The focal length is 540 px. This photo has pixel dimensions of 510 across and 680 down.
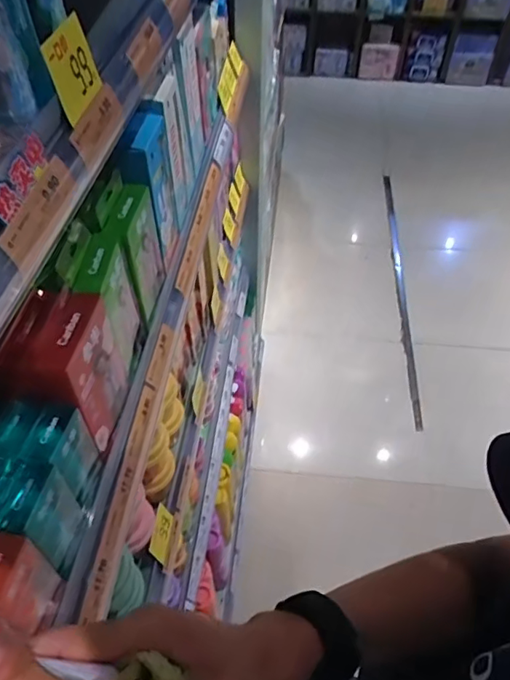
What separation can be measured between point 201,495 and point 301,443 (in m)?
1.46

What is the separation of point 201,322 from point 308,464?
1741 millimetres

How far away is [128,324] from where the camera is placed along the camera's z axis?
557 millimetres

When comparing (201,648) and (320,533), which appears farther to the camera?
(320,533)

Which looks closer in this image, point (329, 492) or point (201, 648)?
point (201, 648)

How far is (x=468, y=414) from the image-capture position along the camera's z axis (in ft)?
6.89

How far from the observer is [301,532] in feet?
5.64

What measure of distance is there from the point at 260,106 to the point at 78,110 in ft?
3.63

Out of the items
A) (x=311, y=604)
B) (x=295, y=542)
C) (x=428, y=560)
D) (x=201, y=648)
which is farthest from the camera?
(x=295, y=542)

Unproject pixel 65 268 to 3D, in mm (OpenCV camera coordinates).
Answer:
(-164, -61, 462)

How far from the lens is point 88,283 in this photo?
471 mm

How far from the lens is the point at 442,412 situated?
2090 mm

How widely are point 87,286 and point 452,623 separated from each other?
1.268 ft

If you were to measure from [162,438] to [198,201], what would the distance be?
0.38 metres

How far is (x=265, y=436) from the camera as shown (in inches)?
98.27

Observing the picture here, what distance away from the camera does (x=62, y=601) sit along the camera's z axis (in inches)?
16.70

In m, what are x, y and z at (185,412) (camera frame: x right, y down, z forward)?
(-0.116, 0.120, 0.895)

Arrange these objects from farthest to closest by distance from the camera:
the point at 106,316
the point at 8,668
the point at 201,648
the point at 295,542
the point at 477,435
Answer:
the point at 477,435 > the point at 295,542 > the point at 106,316 > the point at 201,648 > the point at 8,668

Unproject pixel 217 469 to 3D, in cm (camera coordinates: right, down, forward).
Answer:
(-8.5, 29.6, 122.6)

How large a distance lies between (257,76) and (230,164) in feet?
0.73

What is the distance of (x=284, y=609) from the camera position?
375 mm

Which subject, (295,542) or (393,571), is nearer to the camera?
(393,571)

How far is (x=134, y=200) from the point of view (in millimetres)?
565
